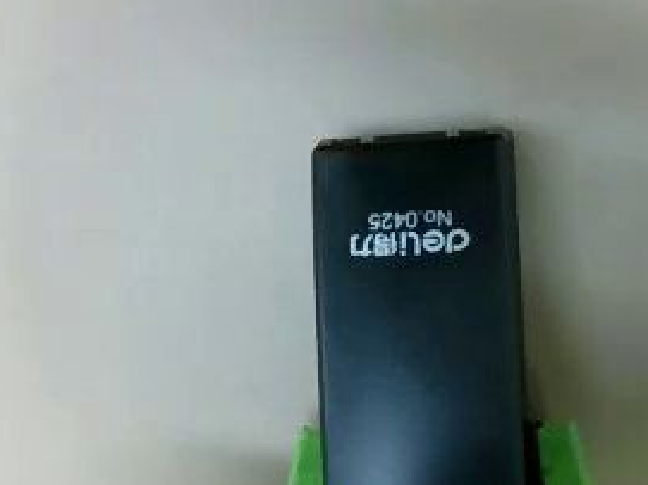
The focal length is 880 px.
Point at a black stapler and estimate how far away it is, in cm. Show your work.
Position in the image: (424, 369)
Opposite edges: (322, 467), (534, 457)
Size in pixels = √((534 − 322)² + (467 − 457)²) = 212 px
Actual size ≈ 3.0 cm
Distance = focal length × actual size / size in pixels = 880 × 3.0 / 212 = 12.5 cm
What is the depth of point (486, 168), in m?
0.120
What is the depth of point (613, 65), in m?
0.144
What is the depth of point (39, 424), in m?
0.164
